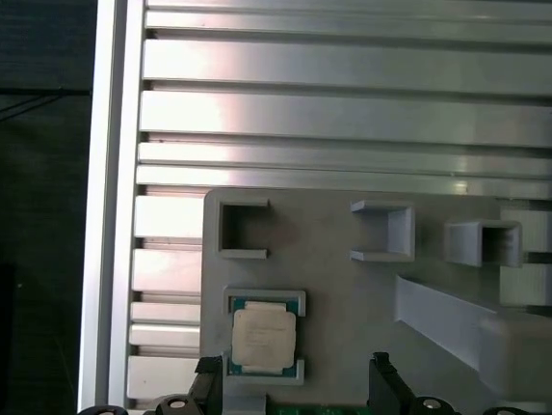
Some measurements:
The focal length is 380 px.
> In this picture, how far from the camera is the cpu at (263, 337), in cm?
approx. 26.0 cm
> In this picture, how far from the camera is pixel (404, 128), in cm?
approx. 29.1 cm
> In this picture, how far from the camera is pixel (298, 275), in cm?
approx. 27.8 cm
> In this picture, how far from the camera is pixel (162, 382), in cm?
approx. 28.0 cm
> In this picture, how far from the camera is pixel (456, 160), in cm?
approx. 29.0 cm
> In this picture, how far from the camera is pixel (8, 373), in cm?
approx. 110.3 cm
